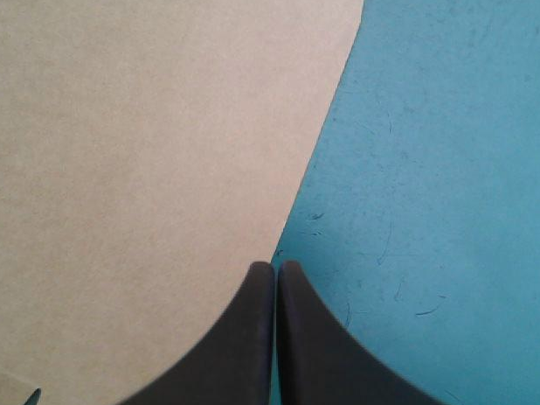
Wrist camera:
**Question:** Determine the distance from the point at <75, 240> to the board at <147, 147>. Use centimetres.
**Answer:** around 6.8 cm

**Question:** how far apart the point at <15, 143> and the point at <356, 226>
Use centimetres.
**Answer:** around 21.2 cm

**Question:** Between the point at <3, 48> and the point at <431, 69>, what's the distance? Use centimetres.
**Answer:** around 26.6 cm

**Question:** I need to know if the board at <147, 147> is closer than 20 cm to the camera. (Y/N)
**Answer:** N

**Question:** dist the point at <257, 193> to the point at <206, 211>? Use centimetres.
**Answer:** around 3.2 cm

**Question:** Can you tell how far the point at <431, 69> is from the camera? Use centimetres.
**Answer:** around 26.8 cm

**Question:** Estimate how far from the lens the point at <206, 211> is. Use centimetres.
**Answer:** around 25.9 cm

